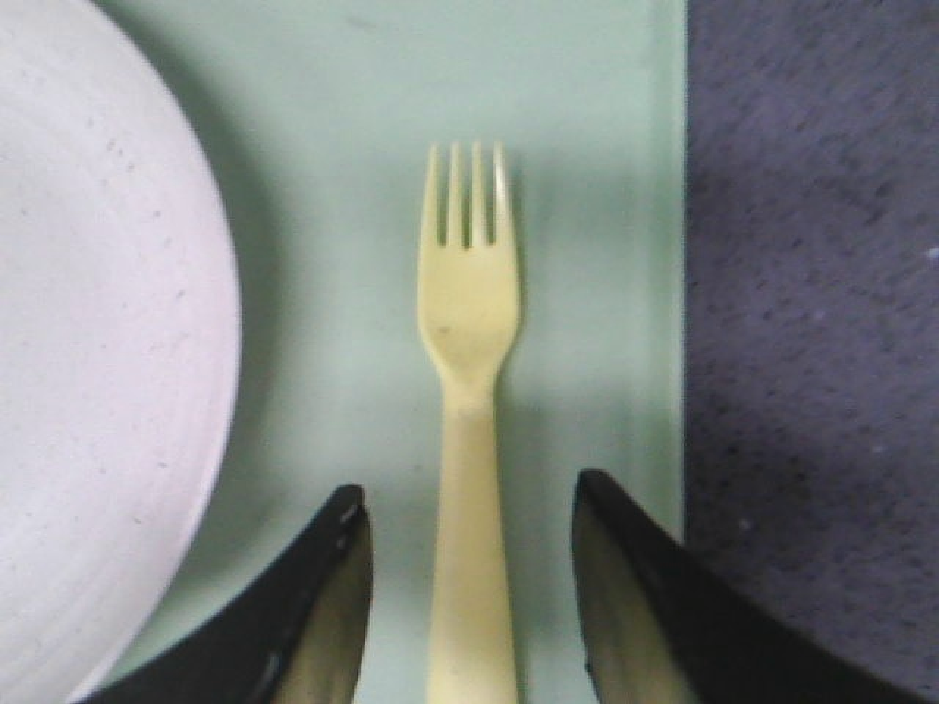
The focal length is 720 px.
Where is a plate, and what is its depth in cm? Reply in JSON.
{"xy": [119, 289], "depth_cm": 17.8}
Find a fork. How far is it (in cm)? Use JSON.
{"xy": [467, 267], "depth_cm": 18.1}
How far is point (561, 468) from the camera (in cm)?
17.7
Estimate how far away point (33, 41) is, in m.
0.177
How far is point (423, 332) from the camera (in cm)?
17.9
